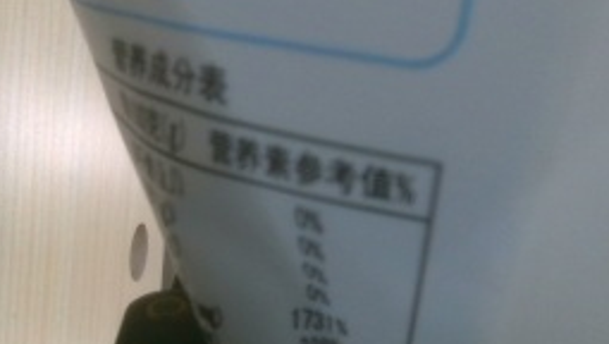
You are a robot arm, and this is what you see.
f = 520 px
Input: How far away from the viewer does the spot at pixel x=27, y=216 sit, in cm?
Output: About 26cm.
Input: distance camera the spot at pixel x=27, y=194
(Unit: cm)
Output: Roughly 26cm.
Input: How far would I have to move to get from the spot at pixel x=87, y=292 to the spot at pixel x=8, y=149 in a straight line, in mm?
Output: Around 161mm, point to point.
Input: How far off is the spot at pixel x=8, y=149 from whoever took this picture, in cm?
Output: It's 24cm away.
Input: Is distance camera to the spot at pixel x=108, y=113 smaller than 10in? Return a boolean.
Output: false
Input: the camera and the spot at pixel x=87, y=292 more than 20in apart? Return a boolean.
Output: false
